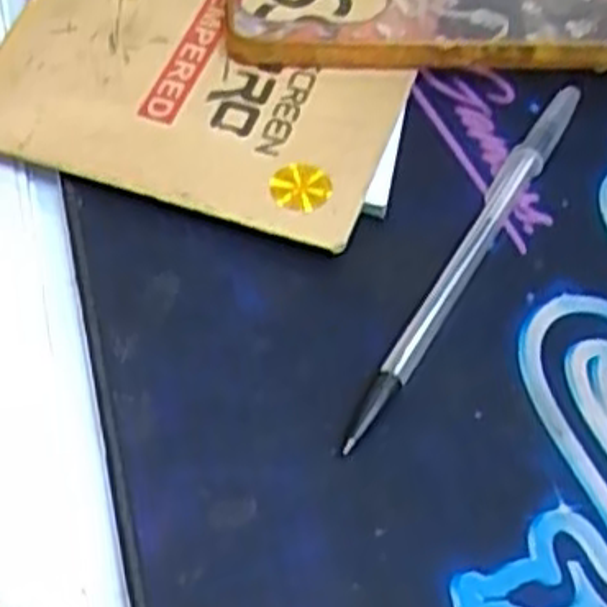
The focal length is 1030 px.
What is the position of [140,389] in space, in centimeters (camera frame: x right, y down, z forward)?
(-4.7, 2.5, 29.3)

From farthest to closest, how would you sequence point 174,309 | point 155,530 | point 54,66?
point 54,66, point 174,309, point 155,530

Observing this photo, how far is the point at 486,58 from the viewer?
14.18 inches

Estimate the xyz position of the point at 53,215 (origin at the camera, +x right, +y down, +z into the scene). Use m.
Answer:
(-0.082, -0.029, 0.337)

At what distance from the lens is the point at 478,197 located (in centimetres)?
33.4

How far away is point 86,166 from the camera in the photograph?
329mm

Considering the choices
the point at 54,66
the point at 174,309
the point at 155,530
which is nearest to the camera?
the point at 155,530

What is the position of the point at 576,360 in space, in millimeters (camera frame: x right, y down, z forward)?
(81, 17, 305)

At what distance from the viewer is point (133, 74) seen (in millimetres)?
353

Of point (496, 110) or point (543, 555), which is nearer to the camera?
point (543, 555)

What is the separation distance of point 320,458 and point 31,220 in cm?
13.3

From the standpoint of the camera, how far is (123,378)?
0.961 feet

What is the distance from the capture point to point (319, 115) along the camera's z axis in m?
0.349

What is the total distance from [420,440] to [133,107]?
14.8 cm

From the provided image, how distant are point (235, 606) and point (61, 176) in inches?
5.93

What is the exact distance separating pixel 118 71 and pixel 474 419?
170 mm

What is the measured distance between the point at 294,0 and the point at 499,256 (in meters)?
0.129

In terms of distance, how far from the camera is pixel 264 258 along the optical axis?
0.321 meters

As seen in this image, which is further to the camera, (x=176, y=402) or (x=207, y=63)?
(x=207, y=63)

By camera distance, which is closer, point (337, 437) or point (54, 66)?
point (337, 437)

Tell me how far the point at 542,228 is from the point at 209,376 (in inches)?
4.73

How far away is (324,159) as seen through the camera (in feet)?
1.106

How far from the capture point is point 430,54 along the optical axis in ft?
1.170
